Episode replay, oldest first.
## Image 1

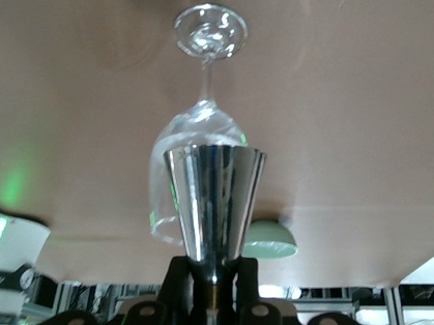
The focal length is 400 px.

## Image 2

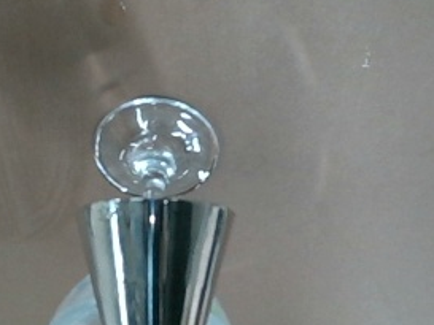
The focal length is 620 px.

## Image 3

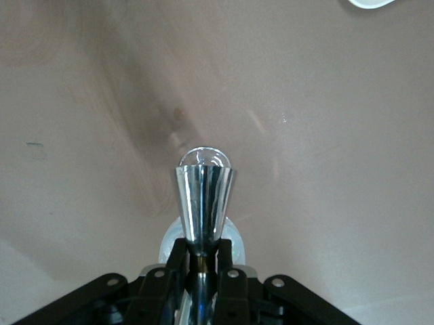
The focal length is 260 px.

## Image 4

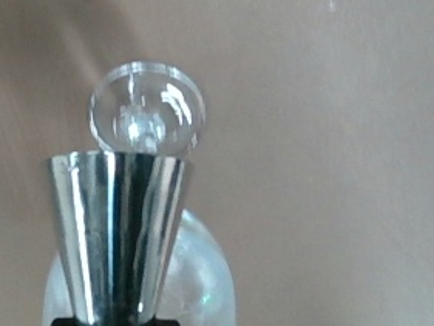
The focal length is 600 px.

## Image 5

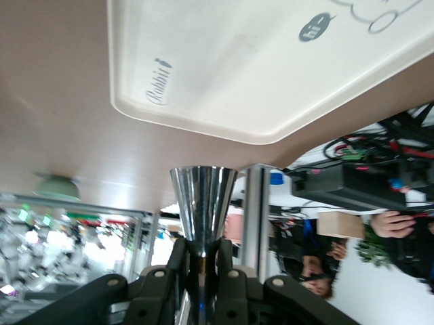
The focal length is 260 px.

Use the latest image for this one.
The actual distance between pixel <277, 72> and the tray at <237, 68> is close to 37 mm.
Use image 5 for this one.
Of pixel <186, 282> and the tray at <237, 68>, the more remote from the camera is the tray at <237, 68>.
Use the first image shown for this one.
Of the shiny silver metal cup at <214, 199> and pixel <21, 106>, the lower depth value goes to the shiny silver metal cup at <214, 199>.
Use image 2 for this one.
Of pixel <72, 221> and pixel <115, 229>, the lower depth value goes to pixel <115, 229>.
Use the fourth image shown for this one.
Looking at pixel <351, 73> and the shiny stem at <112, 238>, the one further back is pixel <351, 73>.
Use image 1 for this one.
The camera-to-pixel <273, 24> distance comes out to 364 mm.
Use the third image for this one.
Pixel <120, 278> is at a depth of 113 mm.
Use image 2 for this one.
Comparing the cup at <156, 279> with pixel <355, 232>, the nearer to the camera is the cup at <156, 279>.
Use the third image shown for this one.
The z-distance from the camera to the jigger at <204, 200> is 146 mm.
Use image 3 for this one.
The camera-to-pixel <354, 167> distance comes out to 362 mm.
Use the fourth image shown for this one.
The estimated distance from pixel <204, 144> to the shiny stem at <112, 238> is 238 mm.
